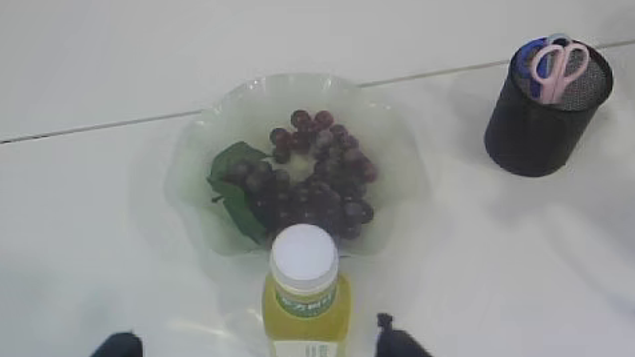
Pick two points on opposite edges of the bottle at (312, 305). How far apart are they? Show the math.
Actual span ≈ 5.8 cm
Opposite edges: (263, 305), (350, 305)
Apparent span = 350 - 263 = 87 px
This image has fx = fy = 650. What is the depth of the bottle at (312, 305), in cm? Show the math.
Depth = focal length * actual span / apparent span = 650 * 5.8 / 87 = 43.3 cm
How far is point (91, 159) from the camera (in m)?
0.697
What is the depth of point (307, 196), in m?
0.570
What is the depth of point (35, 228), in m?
0.660
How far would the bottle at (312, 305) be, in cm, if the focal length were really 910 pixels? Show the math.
Depth = focal length * actual span / apparent span = 910 * 5.8 / 87 = 60.7 cm
